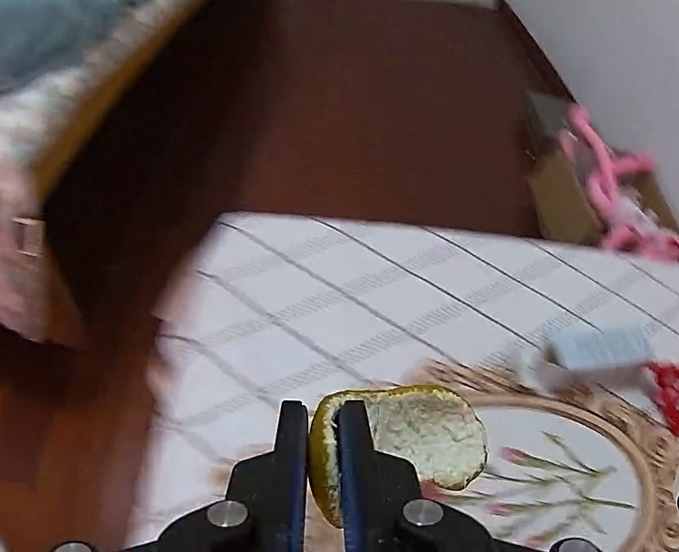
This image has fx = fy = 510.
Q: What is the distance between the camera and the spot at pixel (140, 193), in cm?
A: I'd say 110.5 centimetres.
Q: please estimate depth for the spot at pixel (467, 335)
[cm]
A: It's 39.9 centimetres away.
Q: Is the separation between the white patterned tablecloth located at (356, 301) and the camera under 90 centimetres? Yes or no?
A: yes
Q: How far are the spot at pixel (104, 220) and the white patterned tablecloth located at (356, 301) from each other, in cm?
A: Around 84.6 centimetres, point to point.
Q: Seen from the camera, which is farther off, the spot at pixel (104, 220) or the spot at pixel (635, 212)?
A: Probably the spot at pixel (104, 220).
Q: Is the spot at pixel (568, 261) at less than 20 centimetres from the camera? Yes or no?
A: no
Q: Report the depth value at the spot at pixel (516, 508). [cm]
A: 30.6 centimetres or so.
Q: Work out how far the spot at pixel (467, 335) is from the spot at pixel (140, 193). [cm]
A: That's roughly 93.9 centimetres.
